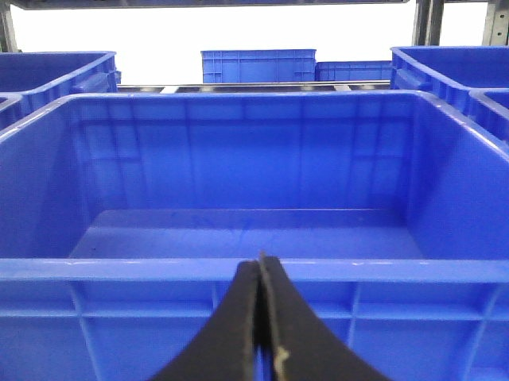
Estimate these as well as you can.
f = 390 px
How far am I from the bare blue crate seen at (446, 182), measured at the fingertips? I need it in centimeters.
roughly 32.8cm
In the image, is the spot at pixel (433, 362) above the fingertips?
no
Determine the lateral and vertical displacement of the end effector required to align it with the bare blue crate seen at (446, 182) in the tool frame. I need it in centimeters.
18.4cm right; 6.4cm down
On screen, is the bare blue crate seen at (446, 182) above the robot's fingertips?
yes
